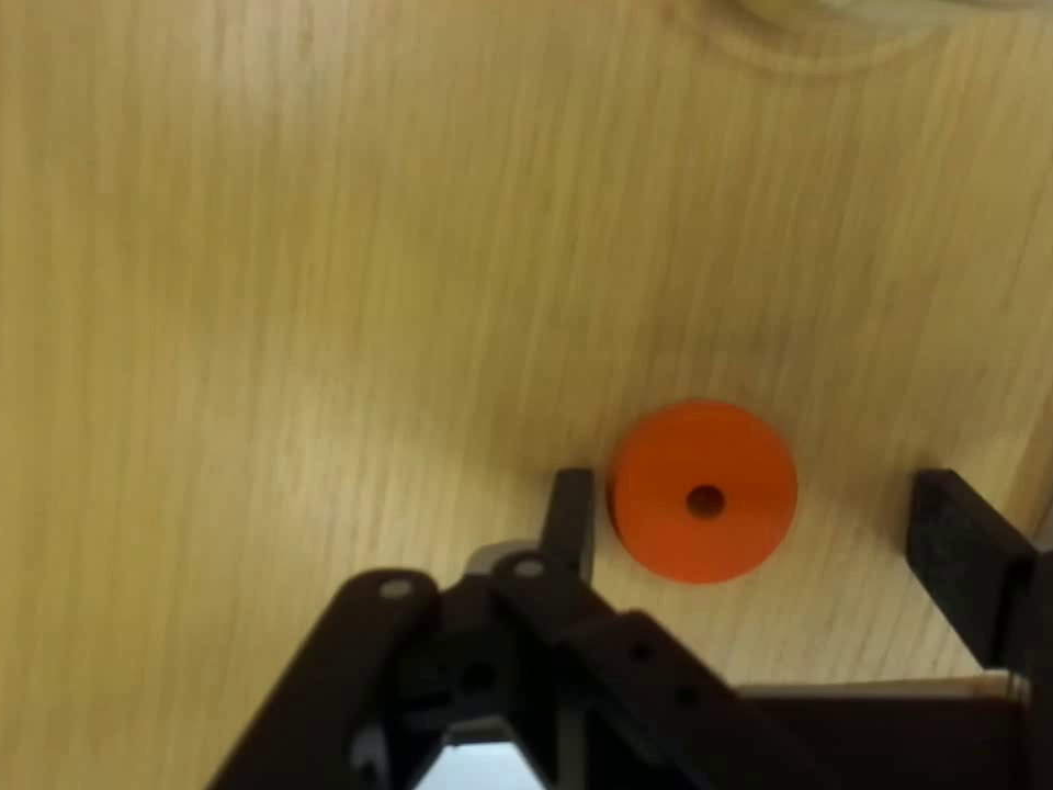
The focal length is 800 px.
### Range to the orange disc seen at (703,473)?
15.2 cm from the camera.

### Set the gripper width for the orange disc seen at (703,473): how wide is it?
Around 3.6 cm across.

